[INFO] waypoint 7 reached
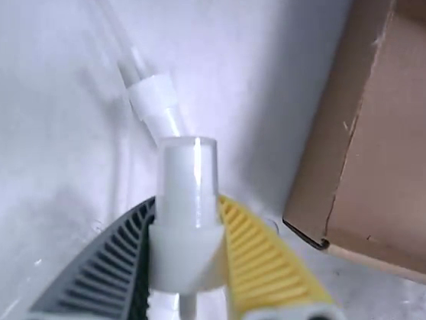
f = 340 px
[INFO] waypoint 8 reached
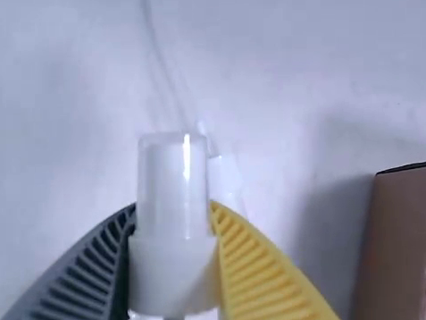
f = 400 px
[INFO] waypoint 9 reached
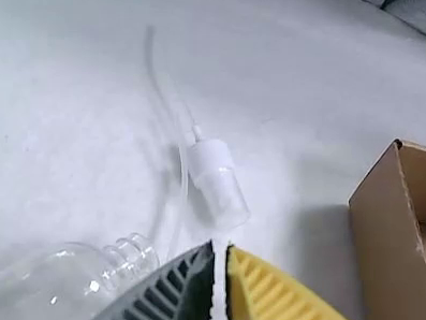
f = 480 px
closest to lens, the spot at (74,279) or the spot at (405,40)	spot at (74,279)
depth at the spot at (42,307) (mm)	197
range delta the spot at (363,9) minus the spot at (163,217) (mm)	206
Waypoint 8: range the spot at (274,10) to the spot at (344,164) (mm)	93
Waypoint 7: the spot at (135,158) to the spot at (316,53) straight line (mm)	122
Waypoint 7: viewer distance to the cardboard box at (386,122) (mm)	209
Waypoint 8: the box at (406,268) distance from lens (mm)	179
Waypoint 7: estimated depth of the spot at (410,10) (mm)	212
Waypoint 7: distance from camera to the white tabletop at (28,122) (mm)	184
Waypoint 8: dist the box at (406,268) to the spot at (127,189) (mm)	129
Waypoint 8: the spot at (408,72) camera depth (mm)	232
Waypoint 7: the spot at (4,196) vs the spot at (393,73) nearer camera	spot at (4,196)
